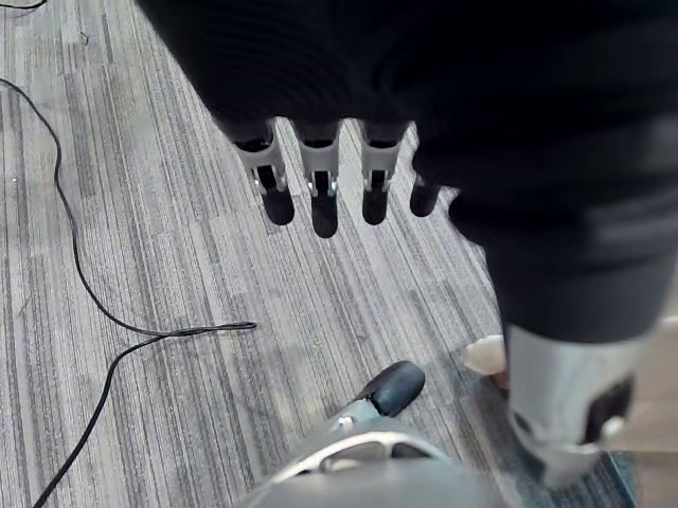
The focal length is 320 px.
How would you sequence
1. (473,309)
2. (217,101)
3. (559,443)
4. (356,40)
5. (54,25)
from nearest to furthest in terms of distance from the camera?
1. (356,40)
2. (217,101)
3. (559,443)
4. (473,309)
5. (54,25)

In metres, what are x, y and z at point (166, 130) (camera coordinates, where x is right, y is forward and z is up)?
(-0.400, 0.706, 0.292)

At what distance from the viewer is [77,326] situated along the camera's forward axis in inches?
21.60

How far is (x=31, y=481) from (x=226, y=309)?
0.362m

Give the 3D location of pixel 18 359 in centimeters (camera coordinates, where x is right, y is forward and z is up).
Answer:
(-53.7, 51.5, -15.6)

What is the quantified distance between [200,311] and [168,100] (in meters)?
0.503

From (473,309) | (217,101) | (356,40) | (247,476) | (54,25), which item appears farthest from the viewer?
(54,25)

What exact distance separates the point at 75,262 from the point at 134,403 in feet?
0.933

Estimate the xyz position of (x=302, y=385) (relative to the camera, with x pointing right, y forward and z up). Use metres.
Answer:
(-0.081, 0.559, -0.214)

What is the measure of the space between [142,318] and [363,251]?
1.392ft

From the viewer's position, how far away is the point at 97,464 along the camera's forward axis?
0.482 meters

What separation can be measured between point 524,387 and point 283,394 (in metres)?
0.517

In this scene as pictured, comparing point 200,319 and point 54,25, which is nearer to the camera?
point 200,319

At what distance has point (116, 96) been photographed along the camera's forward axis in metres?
0.730

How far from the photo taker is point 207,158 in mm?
693

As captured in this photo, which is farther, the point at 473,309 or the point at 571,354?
the point at 473,309

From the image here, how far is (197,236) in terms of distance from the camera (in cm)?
63.8

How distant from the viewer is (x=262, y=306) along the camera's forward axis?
0.603 meters

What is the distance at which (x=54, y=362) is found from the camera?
1.713 feet

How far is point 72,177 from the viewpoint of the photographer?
653 mm

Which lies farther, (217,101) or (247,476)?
(247,476)

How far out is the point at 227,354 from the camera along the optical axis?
0.569 metres

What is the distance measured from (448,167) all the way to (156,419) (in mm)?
625
